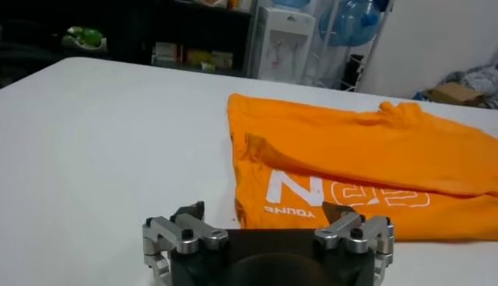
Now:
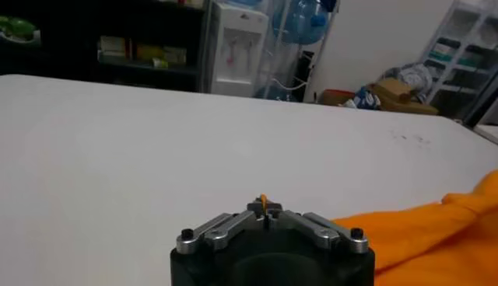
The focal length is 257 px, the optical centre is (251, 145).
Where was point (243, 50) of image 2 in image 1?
[288, 52]
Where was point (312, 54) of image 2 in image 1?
[361, 57]
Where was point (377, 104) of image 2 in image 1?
hidden
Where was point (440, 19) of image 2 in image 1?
out of view
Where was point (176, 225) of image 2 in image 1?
[216, 188]
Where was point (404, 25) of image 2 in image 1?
[470, 23]
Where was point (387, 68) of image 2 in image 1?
[448, 72]
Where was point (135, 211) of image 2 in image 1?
[175, 170]
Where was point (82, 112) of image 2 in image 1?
[134, 87]
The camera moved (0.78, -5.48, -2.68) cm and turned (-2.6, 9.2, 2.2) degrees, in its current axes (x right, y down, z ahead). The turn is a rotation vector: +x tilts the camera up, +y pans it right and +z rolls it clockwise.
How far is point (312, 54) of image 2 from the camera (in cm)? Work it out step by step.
Match in image 1: (361, 57)
Lens distortion: small
Without the rotation = (361, 57) rotated by (2.6, -9.2, -2.2) degrees = (313, 45)
Shift in y = 45 - 54 = -9 px, too small to triangulate
Depth ~ 194.1 cm
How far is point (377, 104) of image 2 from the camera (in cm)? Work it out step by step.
Match in image 1: hidden, so can't triangulate
Depth ~ 217.9 cm
